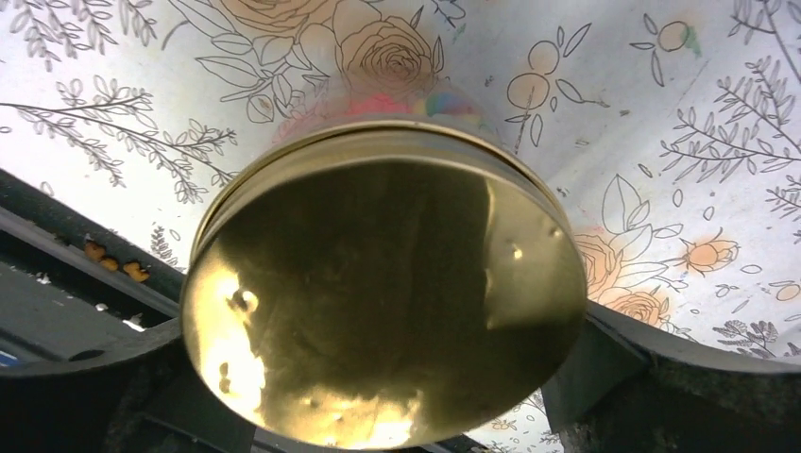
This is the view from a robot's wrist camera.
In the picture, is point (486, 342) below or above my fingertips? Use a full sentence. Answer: Point (486, 342) appears below the fingertips in the picture.
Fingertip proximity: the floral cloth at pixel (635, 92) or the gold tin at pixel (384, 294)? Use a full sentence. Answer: Of the floral cloth and the gold tin, the one closer to the gripper's fingertips is the gold tin.
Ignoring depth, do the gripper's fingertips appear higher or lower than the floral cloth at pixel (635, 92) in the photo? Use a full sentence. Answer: The gripper's fingertips are lower in the photo.
